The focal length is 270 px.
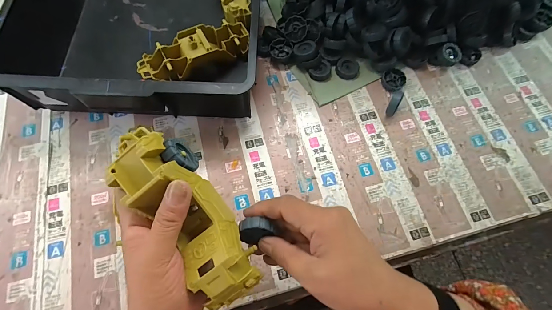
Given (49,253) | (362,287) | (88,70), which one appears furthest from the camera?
(88,70)

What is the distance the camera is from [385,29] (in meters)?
0.43

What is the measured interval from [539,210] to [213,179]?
463 mm

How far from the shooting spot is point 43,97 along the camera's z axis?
381 millimetres

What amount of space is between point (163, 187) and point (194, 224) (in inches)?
2.23

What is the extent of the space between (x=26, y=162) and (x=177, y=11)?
0.35 meters

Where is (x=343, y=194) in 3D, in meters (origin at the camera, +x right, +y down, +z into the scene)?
(0.098, 0.058, 0.391)

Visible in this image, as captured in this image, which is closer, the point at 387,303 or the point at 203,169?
the point at 387,303

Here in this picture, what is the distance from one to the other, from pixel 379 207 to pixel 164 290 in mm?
297

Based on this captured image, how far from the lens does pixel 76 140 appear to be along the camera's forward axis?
40.6 cm

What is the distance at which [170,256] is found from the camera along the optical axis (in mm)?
213

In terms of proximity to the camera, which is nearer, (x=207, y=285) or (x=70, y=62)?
(x=207, y=285)

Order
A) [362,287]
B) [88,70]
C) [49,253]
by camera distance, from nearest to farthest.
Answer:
[362,287] → [49,253] → [88,70]

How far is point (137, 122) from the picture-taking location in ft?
1.39

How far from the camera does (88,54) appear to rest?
45.2cm

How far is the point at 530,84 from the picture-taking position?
0.46m

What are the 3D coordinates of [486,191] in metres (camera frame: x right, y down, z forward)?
(0.310, 0.054, 0.395)

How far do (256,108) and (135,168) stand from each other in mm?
236

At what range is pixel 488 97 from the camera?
0.45 m

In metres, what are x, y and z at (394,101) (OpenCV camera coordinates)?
(0.181, -0.082, 0.410)

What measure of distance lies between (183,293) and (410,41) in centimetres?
48.7

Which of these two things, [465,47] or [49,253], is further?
[465,47]

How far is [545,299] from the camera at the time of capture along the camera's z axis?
882 mm
